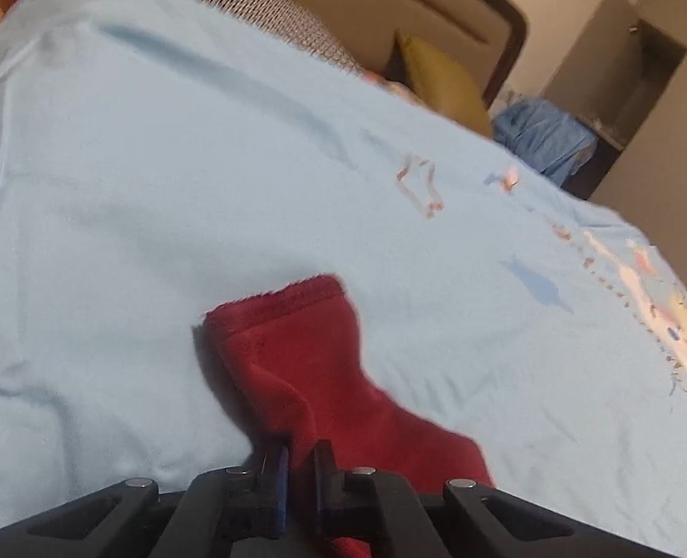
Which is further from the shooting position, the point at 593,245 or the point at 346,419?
the point at 593,245

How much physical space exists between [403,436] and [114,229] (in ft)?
0.397

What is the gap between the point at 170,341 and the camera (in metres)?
0.131

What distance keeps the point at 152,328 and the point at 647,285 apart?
1.184 m

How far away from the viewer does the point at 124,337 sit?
117mm

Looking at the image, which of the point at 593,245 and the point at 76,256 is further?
the point at 593,245

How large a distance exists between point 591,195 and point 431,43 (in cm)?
161.9

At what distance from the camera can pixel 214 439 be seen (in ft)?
0.422

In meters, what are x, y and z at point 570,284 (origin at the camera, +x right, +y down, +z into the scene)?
(0.283, 0.000, 0.525)

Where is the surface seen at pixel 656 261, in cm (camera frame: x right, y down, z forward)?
(97.8, -8.5, 120.0)

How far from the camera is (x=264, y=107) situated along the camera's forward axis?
263mm

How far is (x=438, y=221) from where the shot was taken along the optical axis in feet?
1.346

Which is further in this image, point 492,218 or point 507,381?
point 492,218

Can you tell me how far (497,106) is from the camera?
2.310 meters

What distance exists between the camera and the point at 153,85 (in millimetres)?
189

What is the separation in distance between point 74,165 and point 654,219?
2.856 metres

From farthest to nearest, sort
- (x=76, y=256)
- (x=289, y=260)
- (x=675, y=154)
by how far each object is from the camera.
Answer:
(x=675, y=154), (x=289, y=260), (x=76, y=256)

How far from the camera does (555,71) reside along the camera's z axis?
2310 millimetres

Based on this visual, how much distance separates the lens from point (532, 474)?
21.0 centimetres

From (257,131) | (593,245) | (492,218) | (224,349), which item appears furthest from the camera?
(593,245)

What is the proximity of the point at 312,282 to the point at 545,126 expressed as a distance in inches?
97.55

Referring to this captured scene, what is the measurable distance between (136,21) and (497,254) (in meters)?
0.370

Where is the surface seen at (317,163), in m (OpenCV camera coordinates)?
(-0.016, -0.074, 0.288)
